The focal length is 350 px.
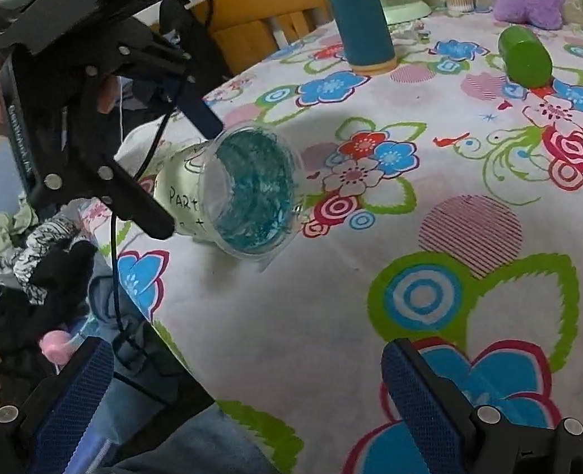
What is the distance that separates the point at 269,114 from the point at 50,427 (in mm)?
348

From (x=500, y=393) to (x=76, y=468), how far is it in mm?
684

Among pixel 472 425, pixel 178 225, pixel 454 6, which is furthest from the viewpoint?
pixel 454 6

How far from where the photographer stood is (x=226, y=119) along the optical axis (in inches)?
15.14

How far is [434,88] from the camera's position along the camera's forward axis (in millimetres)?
290

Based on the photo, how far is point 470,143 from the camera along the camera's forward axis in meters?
0.219

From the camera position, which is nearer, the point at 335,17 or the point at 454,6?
the point at 335,17

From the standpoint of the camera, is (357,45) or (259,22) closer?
(357,45)

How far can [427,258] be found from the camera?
16.7 centimetres

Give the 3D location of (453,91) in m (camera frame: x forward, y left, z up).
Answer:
(0.277, -0.155, 0.134)

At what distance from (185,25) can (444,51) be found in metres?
0.857

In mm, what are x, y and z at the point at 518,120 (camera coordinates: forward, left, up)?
(220, -184, 92)

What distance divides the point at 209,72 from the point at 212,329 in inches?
40.71

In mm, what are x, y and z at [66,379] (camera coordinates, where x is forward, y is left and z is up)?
(74, 61, -39)

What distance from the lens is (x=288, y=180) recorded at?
21.1cm

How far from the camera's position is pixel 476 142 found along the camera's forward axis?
0.218 meters

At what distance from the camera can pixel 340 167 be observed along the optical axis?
245 mm

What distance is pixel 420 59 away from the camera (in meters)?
0.351

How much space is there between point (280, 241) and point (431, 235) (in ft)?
0.293

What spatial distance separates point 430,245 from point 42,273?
2.725 ft

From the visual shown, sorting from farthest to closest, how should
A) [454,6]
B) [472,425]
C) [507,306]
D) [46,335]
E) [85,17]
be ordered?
[46,335] > [454,6] > [507,306] > [85,17] > [472,425]

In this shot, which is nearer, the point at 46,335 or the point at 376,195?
the point at 376,195

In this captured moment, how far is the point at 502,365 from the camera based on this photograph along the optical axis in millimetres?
117
